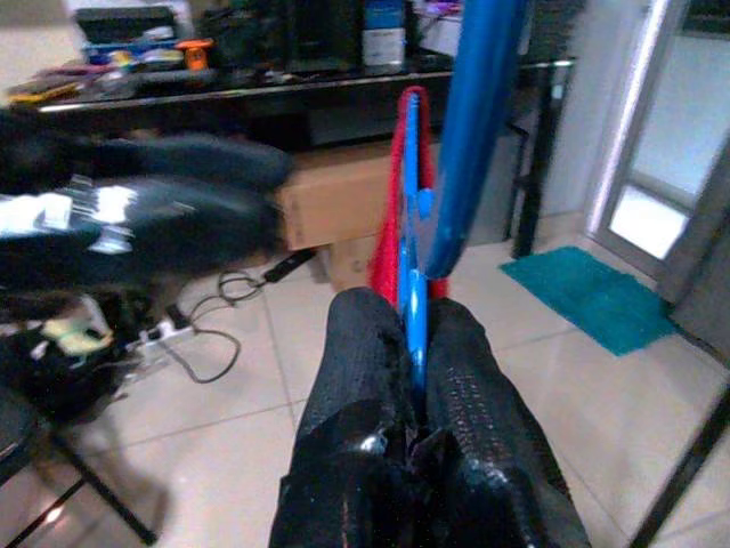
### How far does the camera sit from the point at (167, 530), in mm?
885 millimeters

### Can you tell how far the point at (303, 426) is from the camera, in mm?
66 millimeters

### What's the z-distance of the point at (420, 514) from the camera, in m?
0.062 meters

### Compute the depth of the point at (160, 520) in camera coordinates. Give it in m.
0.902 meters

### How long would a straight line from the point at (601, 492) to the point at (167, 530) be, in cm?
85.7 centimeters

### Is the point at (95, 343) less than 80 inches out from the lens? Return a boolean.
True

